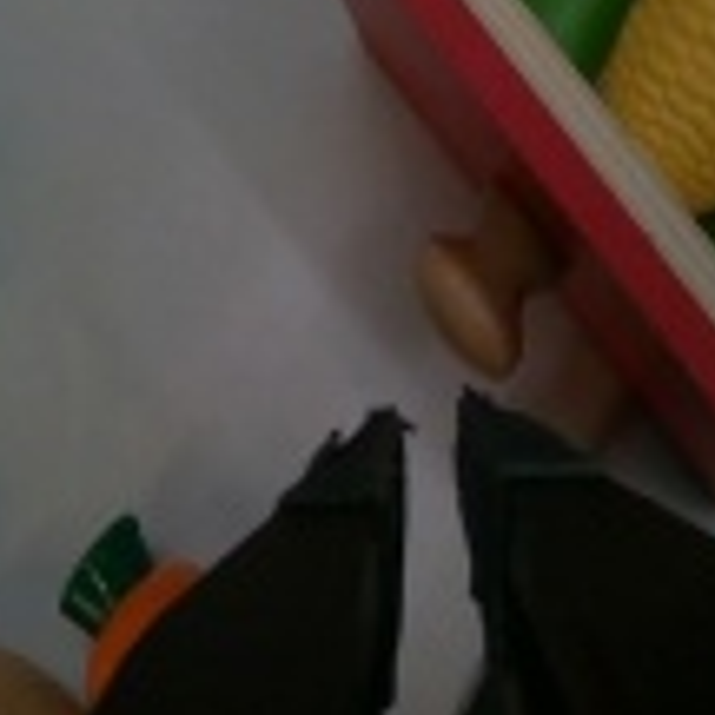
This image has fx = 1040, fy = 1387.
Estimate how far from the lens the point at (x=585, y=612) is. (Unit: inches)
Along the camera's viewing axis, the point at (x=585, y=612) is 3.5 inches out.
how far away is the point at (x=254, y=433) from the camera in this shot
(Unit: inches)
Along the camera's viewing axis, the point at (x=254, y=433) is 9.0 inches out.
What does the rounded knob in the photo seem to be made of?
Wood, by the look of it
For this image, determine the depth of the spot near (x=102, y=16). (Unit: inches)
Looking through the camera, the spot near (x=102, y=16) is about 9.5 inches away.
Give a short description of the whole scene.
Two dark gripper fingers reach in from the bottom over a pale grey-white surface. At the upper right is a red-sided box or drawer with a brown knob, holding a yellow, corn-like item and something green. At the lower left, an orange object with a green top is partly hidden by the gripper, next to a brown object in the corner.
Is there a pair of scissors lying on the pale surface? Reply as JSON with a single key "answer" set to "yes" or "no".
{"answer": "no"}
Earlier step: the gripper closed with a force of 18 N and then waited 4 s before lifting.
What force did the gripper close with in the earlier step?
The gripper closed with a force of 18 N.
